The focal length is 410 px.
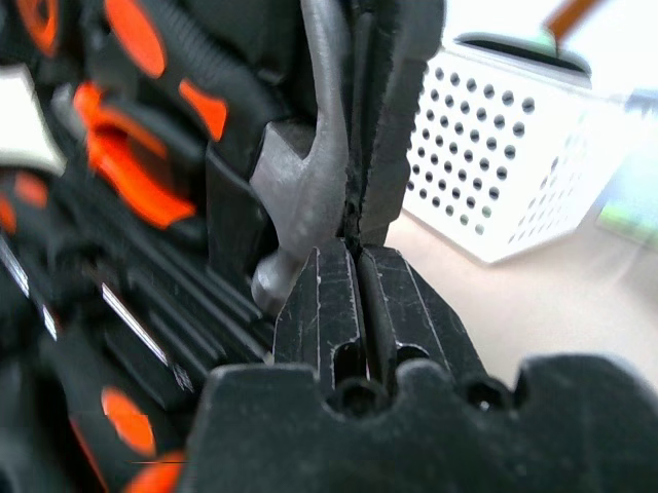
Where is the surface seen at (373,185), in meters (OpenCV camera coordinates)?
(0.011, -0.013, 0.095)

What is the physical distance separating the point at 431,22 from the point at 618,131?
0.295 m

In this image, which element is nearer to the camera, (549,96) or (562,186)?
(549,96)

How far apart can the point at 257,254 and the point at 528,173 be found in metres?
0.209

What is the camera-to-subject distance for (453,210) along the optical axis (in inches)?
11.79

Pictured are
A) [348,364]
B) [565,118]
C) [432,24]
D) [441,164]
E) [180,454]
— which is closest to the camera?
[348,364]

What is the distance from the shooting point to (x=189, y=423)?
4.93 inches

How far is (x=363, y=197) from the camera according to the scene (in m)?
0.095

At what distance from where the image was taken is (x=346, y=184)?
9.8 centimetres

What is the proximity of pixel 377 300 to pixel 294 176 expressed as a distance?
4.5 cm

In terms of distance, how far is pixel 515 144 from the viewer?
25.6 centimetres

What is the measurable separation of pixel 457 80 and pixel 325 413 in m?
0.285

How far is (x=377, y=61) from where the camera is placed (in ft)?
0.276

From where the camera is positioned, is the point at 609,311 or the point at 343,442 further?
the point at 609,311

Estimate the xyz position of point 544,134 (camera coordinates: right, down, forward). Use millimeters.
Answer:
(133, -66, 244)

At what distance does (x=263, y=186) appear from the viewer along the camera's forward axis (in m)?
0.114

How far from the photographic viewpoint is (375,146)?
0.090 meters

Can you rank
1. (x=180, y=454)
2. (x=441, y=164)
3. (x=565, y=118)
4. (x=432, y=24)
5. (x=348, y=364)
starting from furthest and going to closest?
(x=441, y=164), (x=565, y=118), (x=180, y=454), (x=432, y=24), (x=348, y=364)

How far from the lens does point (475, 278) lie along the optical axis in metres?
0.318

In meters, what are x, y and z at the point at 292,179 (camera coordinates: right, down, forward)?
(-0.008, -0.016, 0.105)

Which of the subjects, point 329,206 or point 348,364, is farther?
point 329,206

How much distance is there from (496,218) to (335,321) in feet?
0.798
